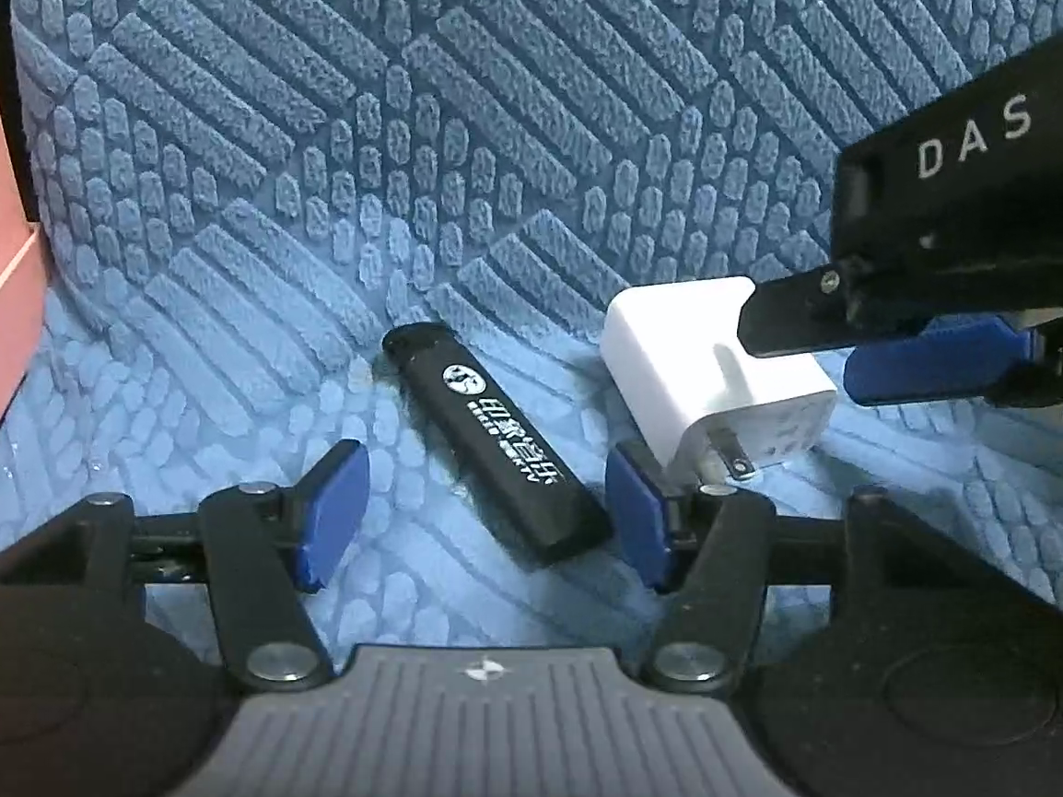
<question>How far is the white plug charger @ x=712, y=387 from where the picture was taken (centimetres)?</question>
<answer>16.5 cm</answer>
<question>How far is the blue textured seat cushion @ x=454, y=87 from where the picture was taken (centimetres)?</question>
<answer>18.7 cm</answer>
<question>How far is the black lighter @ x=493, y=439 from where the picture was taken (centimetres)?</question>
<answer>17.1 cm</answer>
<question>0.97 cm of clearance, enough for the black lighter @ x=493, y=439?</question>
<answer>no</answer>
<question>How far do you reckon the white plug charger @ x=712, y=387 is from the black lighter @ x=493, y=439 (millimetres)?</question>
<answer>56 mm</answer>
